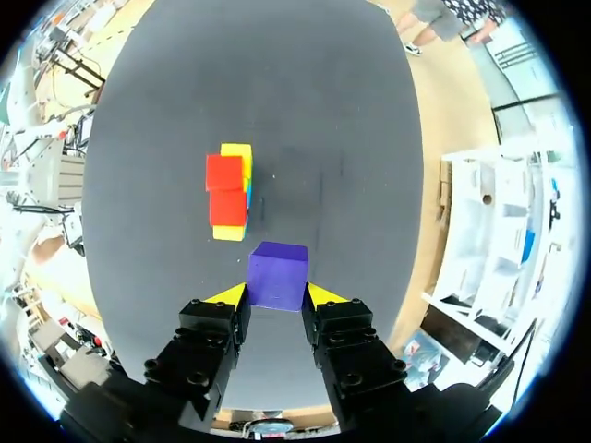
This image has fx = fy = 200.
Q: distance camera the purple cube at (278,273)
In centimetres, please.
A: 9.3 cm, roughly.
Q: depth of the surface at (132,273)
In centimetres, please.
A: Its depth is about 26.2 cm.
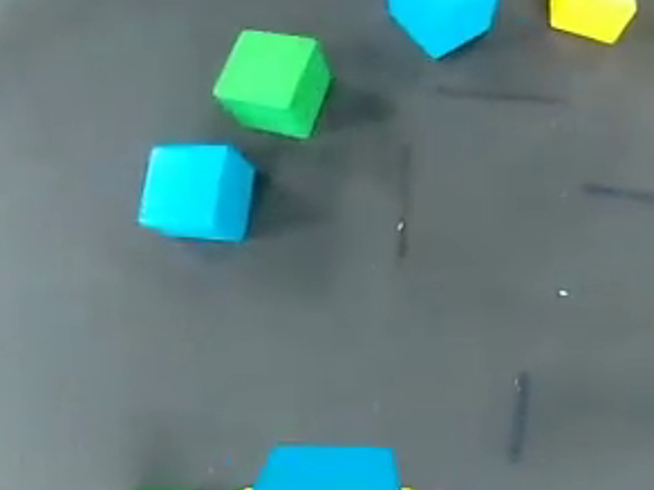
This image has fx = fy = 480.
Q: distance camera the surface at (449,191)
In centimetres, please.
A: 16.8 cm, roughly.
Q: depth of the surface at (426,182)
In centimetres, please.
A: Its depth is about 17.0 cm.
